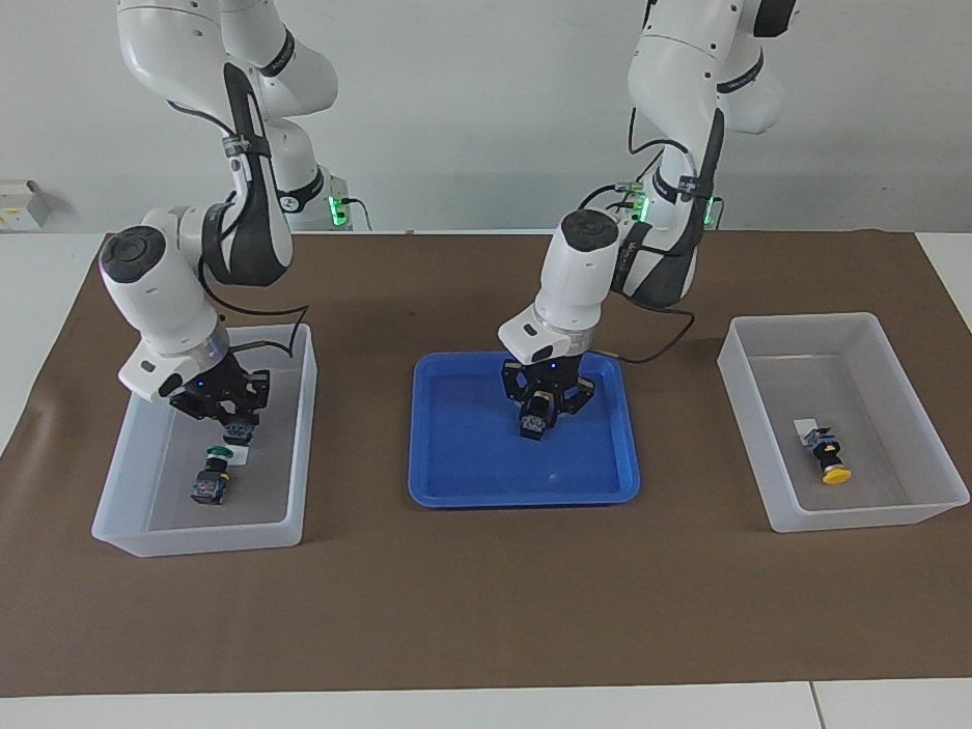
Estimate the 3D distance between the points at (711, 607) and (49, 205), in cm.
209.7
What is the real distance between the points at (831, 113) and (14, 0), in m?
2.072
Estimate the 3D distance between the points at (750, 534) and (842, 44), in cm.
137.8
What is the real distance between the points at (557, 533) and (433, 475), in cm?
19.9
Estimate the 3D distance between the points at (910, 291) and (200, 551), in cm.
126.9
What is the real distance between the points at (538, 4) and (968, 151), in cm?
140.2
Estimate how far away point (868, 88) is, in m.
1.736
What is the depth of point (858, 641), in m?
0.822
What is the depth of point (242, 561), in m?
0.861
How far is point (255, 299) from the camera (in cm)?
113.5
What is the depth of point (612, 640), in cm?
81.5
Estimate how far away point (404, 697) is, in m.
0.773
